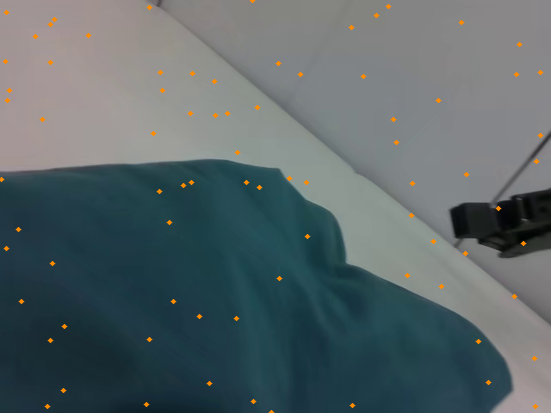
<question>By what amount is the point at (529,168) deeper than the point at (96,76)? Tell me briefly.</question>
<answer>Roughly 22.7 cm.</answer>
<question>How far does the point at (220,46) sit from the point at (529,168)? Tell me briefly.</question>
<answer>Somewhere around 59.5 cm.</answer>
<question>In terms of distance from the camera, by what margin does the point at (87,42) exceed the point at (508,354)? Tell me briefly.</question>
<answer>Estimated 8.2 cm.</answer>
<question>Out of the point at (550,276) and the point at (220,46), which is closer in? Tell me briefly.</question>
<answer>The point at (550,276), it seems.</answer>
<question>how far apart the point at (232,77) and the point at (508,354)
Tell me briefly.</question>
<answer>That's roughly 62.3 cm.</answer>
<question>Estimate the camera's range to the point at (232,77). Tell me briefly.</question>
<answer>That's 90.7 cm.</answer>
